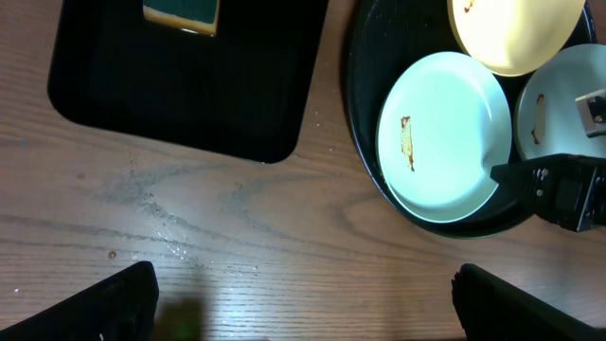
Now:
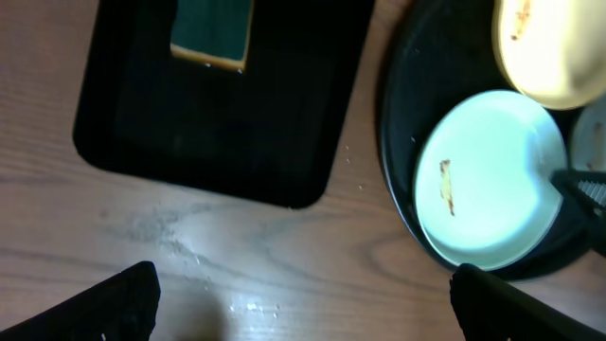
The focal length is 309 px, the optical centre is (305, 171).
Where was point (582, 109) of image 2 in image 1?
[529, 77]
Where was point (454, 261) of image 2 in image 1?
[422, 217]
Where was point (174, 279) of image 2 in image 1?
[154, 243]
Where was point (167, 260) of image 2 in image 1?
[146, 222]
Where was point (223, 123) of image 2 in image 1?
[197, 87]
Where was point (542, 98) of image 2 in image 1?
[492, 66]
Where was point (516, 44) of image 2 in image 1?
[468, 15]
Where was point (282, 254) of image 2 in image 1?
[259, 214]
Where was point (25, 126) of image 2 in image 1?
out of view
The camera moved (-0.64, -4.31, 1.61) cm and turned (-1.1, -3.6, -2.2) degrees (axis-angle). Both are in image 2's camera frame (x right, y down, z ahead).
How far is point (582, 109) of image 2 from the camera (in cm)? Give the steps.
In image 1: (529, 77)
Lens distortion: small
With the camera's turn undone = (529, 77) rotated by (1.1, 3.6, 2.2) degrees = (565, 75)
Parallax in y = 75 - 109 = -34 px
Pixels from centre = 75 - 171 = -96 px
Depth = (focal length * move down - pixels from centre * move ahead) / parallax = (309 * (-4.31) - (-96) * 1.61) / (-34) = (-1331.79 - (-154.56)) / (-34) = -1177.23 / (-34) = 34.6 cm
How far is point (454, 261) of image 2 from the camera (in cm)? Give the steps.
In image 1: (422, 217)
Lens distortion: small
With the camera's turn undone = (422, 217) rotated by (1.1, 3.6, 2.2) degrees = (443, 217)
Parallax in y = 217 - 261 = -44 px
Pixels from centre = 217 - 171 = 46 px
Depth = (focal length * move down - pixels from centre * move ahead) / parallax = (309 * (-4.31) - 46 * 1.61) / (-44) = (-1331.79 - 74.06) / (-44) = -1405.85 / (-44) = 32.0 cm
